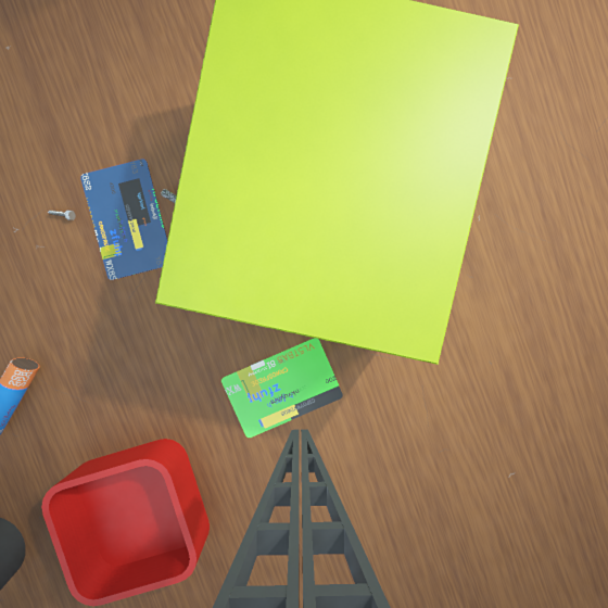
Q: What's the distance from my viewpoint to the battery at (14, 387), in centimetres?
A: Approx. 23.2 centimetres
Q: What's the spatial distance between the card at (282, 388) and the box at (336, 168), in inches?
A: Approx. 6.7 inches
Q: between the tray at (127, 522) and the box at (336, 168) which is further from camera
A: The tray
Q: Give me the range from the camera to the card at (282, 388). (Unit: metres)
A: Approx. 0.246 metres
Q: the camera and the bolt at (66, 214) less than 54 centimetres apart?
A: Yep
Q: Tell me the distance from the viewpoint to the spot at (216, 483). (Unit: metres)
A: Approx. 0.251 metres
